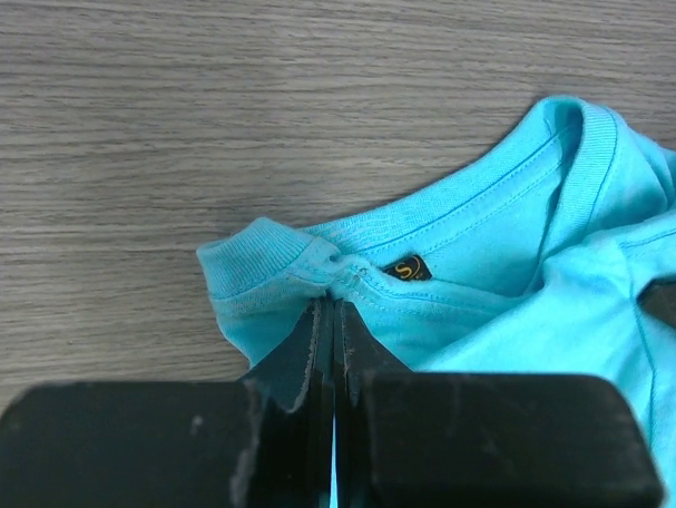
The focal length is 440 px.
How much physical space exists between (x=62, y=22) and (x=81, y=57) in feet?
0.033

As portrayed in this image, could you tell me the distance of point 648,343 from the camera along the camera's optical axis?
0.592 feet

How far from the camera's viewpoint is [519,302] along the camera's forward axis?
0.538 ft

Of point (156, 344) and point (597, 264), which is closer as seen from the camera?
point (156, 344)

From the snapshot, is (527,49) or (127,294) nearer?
(127,294)

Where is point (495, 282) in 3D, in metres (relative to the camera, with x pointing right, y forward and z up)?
(0.061, 0.168, -0.011)

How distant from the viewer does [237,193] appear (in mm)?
144

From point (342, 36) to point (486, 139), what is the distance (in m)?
0.065

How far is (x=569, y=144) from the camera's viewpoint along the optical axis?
166 mm

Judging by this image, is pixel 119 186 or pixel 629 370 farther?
pixel 629 370

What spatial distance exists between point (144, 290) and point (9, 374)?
4.6 cm

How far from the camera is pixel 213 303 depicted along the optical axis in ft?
0.452

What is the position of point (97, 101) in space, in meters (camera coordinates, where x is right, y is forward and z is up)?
(-0.072, 0.130, 0.046)

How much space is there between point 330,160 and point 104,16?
0.262 feet

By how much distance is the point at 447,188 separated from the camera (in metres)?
0.160

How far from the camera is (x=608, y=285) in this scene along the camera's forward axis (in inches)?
6.65

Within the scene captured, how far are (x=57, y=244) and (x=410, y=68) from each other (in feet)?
0.424

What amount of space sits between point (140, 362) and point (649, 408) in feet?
0.659

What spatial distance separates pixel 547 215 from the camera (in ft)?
0.556

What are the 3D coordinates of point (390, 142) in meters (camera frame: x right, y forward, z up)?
(0.019, 0.155, 0.040)

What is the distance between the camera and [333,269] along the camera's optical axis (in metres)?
0.140
